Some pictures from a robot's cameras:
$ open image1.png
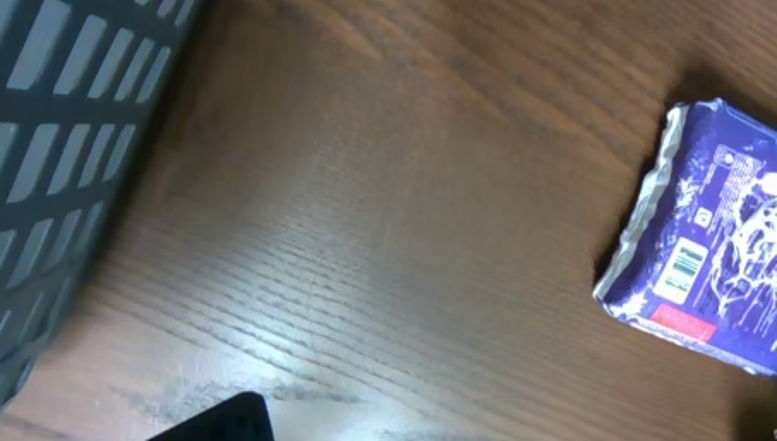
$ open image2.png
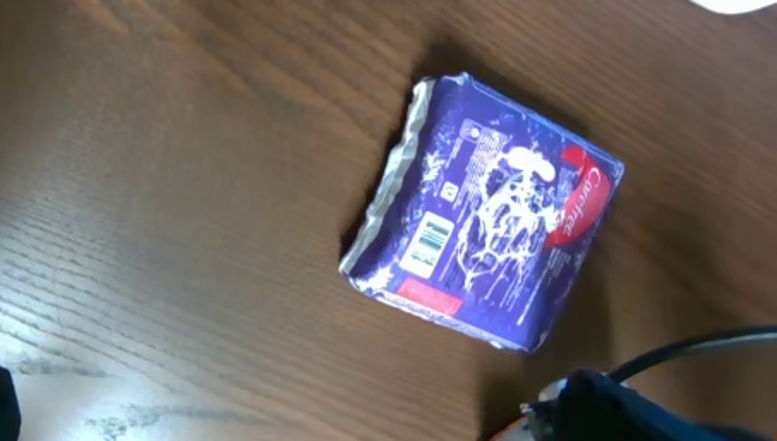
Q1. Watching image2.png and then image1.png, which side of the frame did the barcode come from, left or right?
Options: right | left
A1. left

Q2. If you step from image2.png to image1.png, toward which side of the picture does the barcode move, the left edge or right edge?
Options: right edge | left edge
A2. right edge

